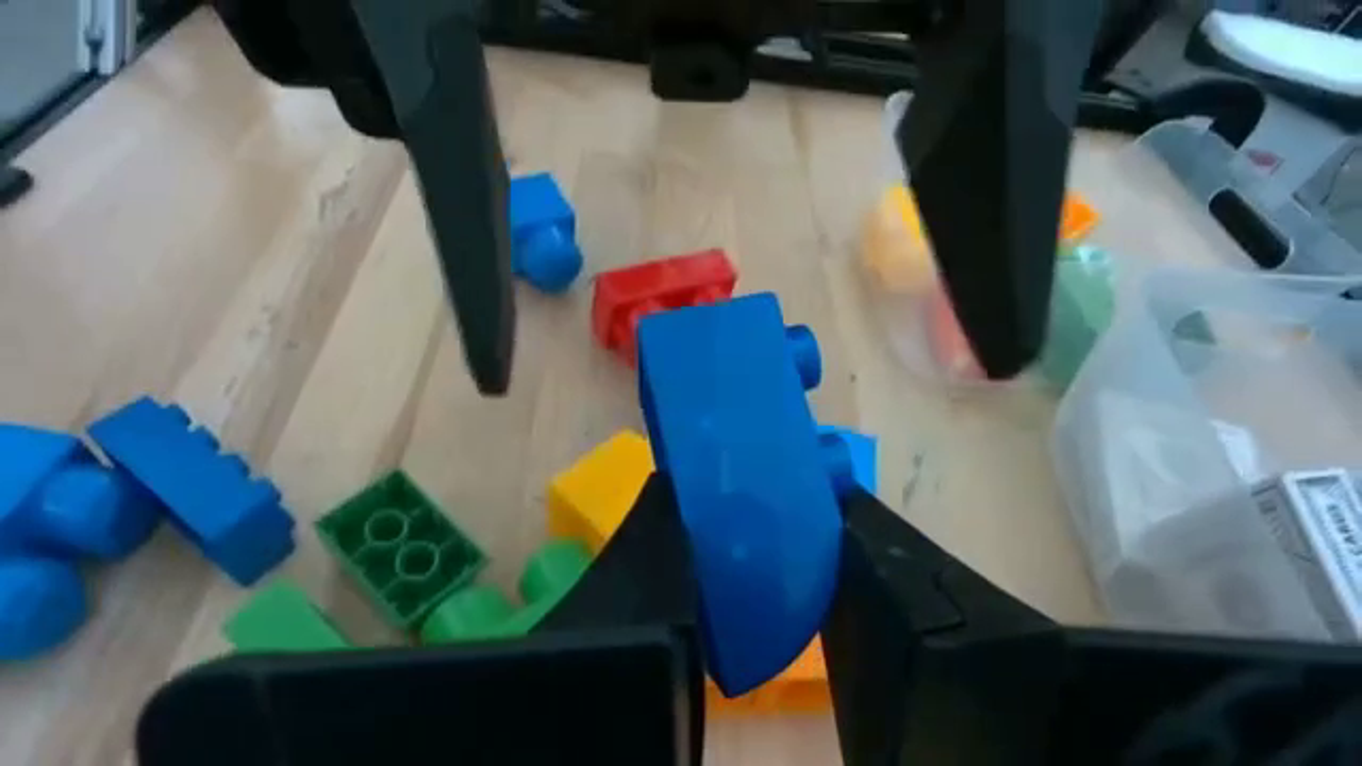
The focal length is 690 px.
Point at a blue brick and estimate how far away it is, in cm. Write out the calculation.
Location: (733, 479)
Opposite edges: (715, 304), (778, 671)
Size in the image = √((778 − 715)² + (671 − 304)²) = 372 px
Actual size ≈ 4.8 cm
Distance = focal length × actual size ÷ size in the image = 690 × 4.8 ÷ 372 = 8.9 cm
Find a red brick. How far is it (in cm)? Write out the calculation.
Location: (665, 288)
Opposite edges: (593, 336), (714, 249)
Size in the image = √((714 − 593)² + (336 − 249)²) = 149 px
Actual size ≈ 6.8 cm
Distance = focal length × actual size ÷ size in the image = 690 × 6.8 ÷ 149 = 31.5 cm
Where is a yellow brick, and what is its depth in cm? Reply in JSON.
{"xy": [601, 488], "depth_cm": 22.6}
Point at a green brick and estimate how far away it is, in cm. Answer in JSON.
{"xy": [394, 530], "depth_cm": 22.3}
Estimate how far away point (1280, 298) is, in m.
0.279
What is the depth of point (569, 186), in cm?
39.3
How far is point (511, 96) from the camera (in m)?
0.449
